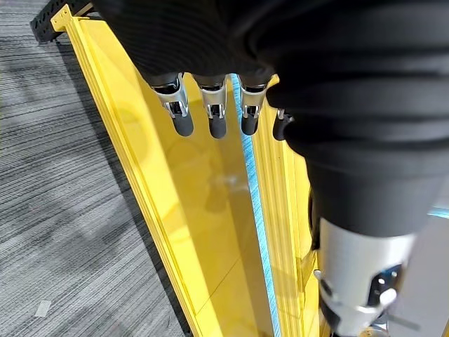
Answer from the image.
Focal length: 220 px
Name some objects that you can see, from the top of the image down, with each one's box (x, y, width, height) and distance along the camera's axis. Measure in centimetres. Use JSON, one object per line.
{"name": "black perforated metal bracket", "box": [30, 0, 63, 43], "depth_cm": 43.2}
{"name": "yellow metal shelf", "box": [51, 5, 222, 332], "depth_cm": 60.9}
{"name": "yellow metal shelf", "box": [253, 104, 67, 233], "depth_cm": 26.7}

